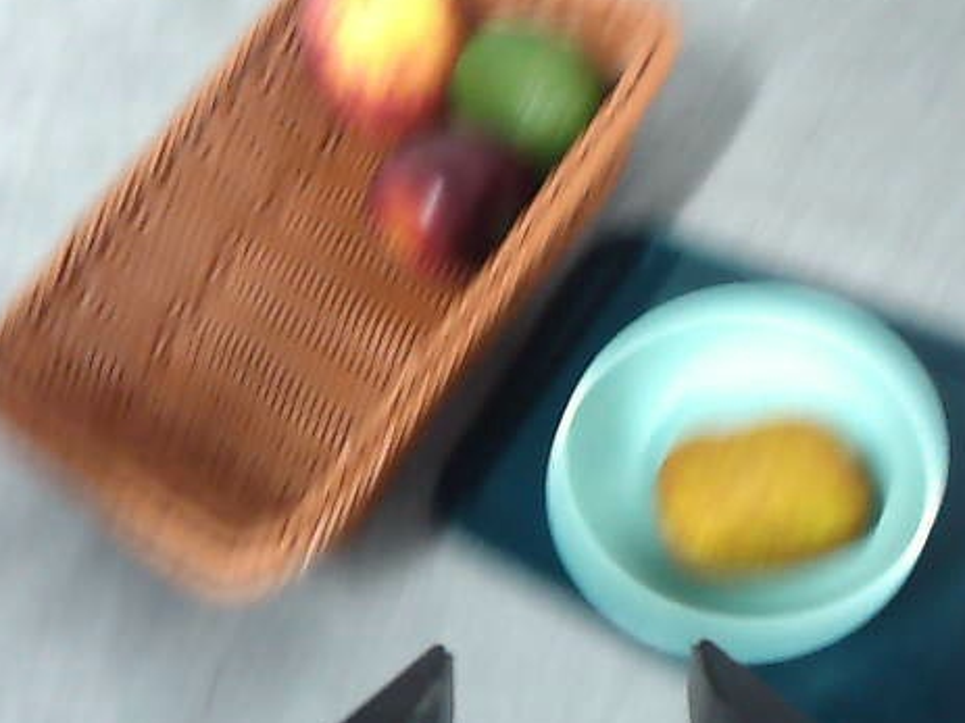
**Drag the bowl at column 728, row 357 horizontally toward the nearest side edge of the frame. Which of its sides is at the back, left or right?**
left

**If you covered the half of the photo that does show the bowl at column 728, row 357, which half would stay visible, left or right?**
left

